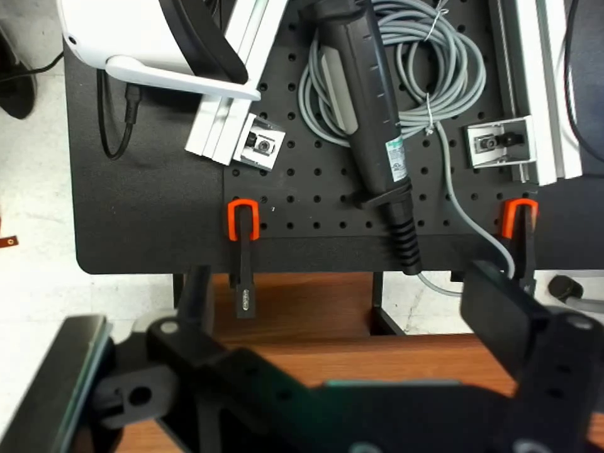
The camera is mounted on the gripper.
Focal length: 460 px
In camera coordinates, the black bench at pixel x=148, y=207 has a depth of 17.0 inches.
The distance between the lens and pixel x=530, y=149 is 17.0 inches.
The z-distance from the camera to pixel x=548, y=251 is 19.3 inches.
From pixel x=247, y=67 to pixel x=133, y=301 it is 36.9 inches.
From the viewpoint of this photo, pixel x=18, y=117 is 40.6 inches away.
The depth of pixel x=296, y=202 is 17.5 inches.
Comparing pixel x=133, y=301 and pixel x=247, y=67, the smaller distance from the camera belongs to pixel x=247, y=67.
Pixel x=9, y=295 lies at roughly 43.5 inches from the camera.
